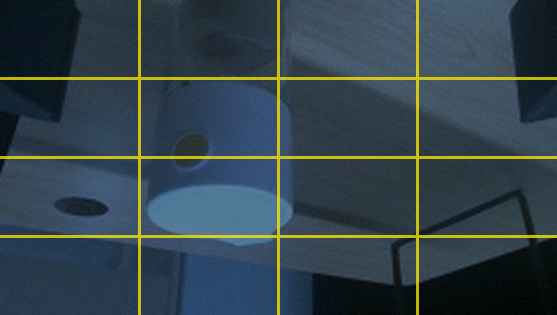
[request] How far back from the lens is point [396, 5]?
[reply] 295 millimeters
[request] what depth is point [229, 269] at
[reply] 1990 millimeters
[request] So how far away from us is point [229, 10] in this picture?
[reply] 250 millimeters
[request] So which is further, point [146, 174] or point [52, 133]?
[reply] point [146, 174]
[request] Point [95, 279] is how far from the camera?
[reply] 1728 millimeters
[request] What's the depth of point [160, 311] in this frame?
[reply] 1808 millimeters
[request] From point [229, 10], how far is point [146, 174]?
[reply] 288 millimeters
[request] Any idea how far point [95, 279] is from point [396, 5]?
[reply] 1647 millimeters
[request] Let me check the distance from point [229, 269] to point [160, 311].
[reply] 299 millimeters
